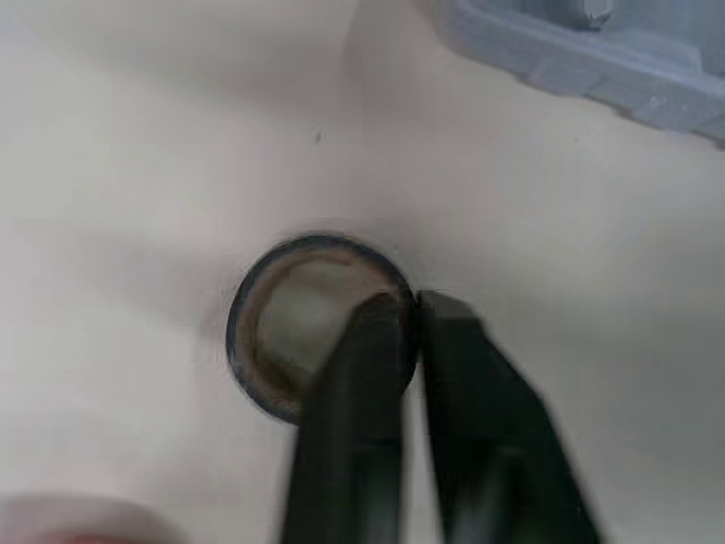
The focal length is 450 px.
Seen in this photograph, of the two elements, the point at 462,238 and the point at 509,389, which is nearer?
the point at 509,389

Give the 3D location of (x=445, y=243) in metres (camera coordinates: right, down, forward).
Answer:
(0.019, -0.006, 0.103)

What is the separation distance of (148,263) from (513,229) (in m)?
0.086

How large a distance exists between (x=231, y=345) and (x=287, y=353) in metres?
0.013

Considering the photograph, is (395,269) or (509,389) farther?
(395,269)

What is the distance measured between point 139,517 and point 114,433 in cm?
2.0

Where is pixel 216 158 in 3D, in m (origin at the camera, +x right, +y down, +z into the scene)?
(-0.035, -0.027, 0.107)

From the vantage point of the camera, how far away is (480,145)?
10.4cm

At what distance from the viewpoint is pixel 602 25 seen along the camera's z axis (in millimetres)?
97

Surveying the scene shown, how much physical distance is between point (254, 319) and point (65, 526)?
63 mm

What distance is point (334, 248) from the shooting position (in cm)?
10.3

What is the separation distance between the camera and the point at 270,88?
0.353 ft

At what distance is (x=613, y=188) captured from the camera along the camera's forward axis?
4.06 inches

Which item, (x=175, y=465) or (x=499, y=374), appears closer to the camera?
(x=499, y=374)

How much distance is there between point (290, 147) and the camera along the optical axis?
106mm

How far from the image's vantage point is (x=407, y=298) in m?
0.101

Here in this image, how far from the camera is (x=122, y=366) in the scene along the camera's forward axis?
102 mm

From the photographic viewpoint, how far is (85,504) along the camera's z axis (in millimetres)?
100

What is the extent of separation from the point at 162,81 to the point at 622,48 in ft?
0.343

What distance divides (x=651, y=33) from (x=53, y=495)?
0.170 metres

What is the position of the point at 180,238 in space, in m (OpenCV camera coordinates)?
(-0.043, -0.007, 0.105)
